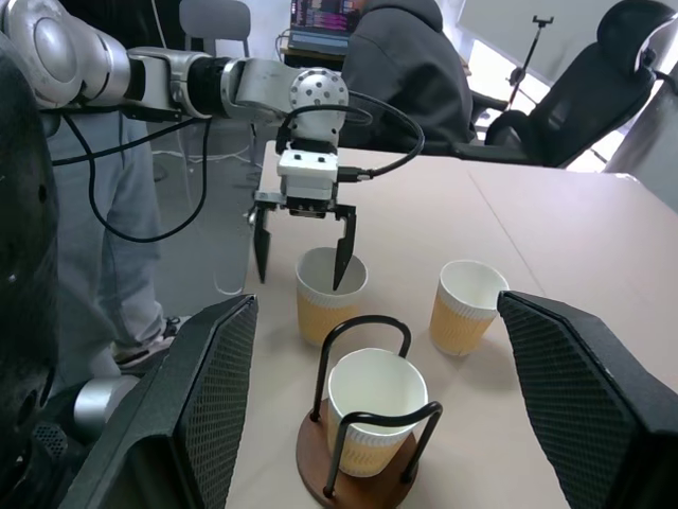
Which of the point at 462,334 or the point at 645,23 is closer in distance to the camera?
the point at 462,334

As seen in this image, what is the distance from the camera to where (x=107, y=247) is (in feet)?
2.917

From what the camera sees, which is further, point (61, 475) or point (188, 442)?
point (61, 475)

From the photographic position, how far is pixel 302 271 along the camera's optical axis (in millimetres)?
425

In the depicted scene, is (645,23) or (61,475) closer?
(61,475)

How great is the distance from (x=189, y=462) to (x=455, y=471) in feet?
1.157

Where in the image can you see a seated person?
(397, 64)

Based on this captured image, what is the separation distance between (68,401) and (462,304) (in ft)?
1.410

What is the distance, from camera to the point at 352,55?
1.210 meters

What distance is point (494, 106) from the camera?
144.0cm

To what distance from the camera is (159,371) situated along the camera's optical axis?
6.8cm

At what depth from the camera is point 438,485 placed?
0.343 meters

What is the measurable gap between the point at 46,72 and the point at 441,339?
1.402 feet

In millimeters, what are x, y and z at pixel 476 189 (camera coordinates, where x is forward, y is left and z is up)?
(764, -261, 122)

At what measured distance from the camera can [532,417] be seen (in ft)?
0.289

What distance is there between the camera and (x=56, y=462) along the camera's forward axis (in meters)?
0.373

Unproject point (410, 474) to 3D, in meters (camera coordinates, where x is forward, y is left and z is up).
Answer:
(0.333, -0.062, -0.176)

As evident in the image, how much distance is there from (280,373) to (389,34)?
41.52 inches
